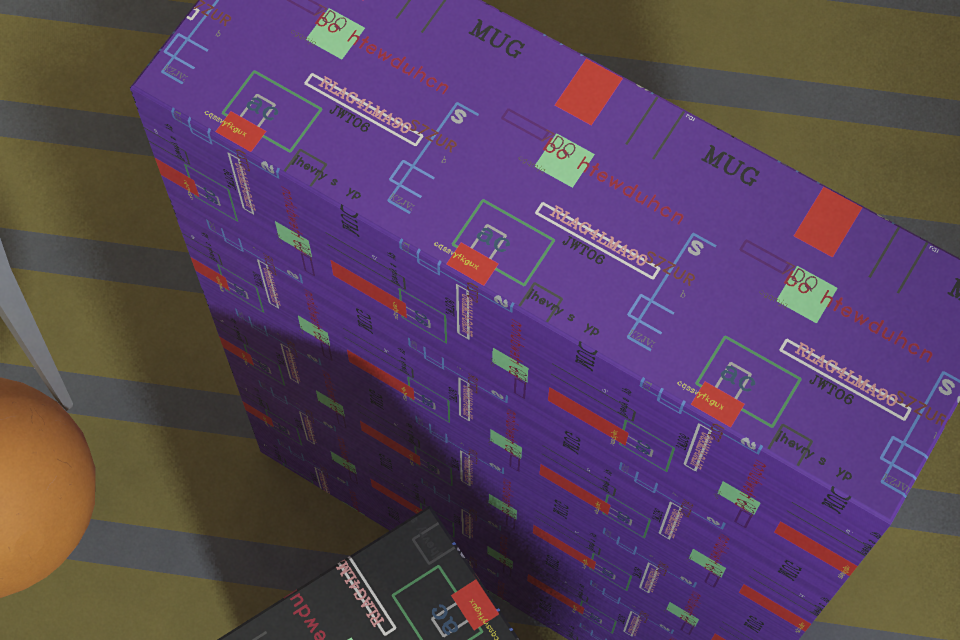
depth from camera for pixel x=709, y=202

about 406 millimeters

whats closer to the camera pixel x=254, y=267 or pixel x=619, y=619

pixel x=254, y=267

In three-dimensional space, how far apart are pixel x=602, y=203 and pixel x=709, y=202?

about 24 millimeters

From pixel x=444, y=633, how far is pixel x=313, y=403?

about 153 millimeters

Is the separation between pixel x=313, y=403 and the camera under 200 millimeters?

no

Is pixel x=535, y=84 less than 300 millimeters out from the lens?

no

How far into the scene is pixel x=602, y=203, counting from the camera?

about 406 millimeters

